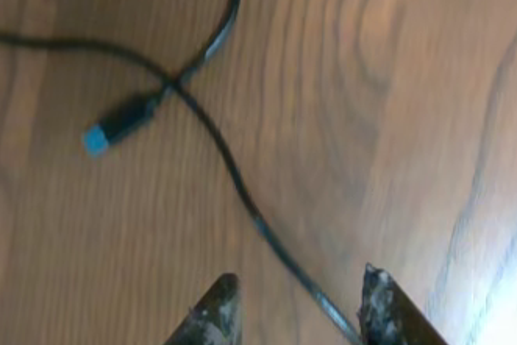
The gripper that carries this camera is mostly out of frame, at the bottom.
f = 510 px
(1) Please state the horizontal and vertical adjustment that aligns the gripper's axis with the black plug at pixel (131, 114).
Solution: 0.085 metres left and 0.024 metres down
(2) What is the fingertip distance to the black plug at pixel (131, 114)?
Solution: Roughly 0.197 metres
